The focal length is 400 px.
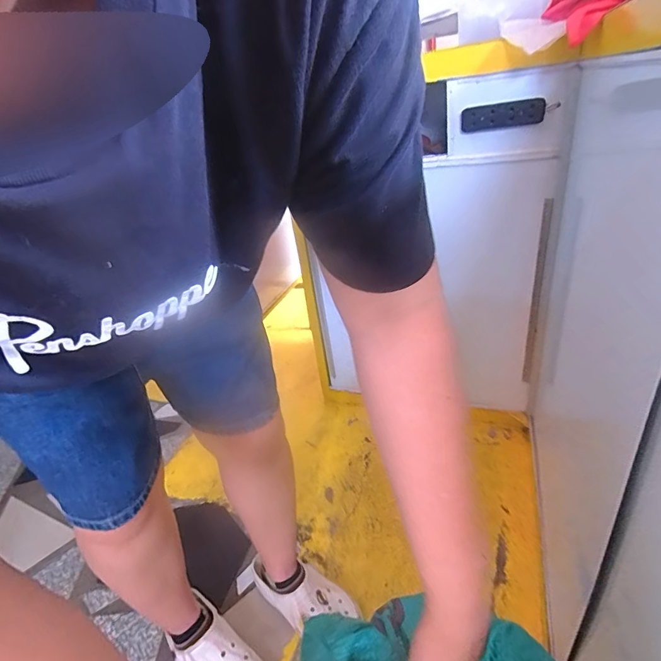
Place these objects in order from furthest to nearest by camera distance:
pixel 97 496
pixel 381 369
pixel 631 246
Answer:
pixel 631 246 → pixel 97 496 → pixel 381 369

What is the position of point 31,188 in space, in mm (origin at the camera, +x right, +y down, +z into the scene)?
(-119, -57, 159)

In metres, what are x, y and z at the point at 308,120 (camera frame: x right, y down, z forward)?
(-0.012, -0.110, 0.209)

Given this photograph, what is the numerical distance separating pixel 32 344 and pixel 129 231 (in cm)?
11.4

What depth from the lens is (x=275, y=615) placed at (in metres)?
0.824

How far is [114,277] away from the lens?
0.211m

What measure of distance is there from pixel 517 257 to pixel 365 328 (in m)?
0.722

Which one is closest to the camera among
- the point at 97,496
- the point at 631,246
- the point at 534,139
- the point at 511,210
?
the point at 97,496

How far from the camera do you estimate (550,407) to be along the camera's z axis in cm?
101.7

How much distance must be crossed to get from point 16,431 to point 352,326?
0.408m

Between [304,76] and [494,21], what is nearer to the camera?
[304,76]

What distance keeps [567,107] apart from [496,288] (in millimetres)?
405

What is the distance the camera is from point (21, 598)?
0.218 m

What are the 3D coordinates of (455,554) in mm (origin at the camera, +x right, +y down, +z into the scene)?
(85, 153, 274)

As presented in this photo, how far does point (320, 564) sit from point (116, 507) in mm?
541

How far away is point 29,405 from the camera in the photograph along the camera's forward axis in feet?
1.451

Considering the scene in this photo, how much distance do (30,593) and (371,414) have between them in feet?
0.807

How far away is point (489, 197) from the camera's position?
0.927 m

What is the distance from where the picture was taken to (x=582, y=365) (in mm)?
884

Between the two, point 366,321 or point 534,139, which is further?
point 534,139

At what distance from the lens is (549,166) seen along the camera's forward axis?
77.6 centimetres

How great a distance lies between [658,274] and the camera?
0.645 metres

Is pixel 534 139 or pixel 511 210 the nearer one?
pixel 534 139
